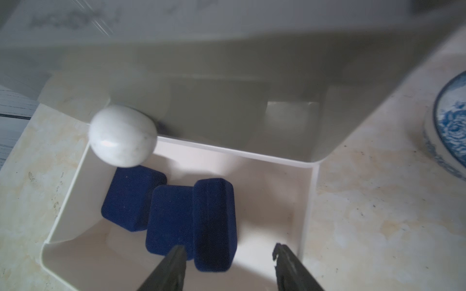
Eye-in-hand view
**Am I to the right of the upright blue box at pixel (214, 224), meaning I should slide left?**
Yes.

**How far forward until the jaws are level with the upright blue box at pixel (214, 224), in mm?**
27 millimeters.

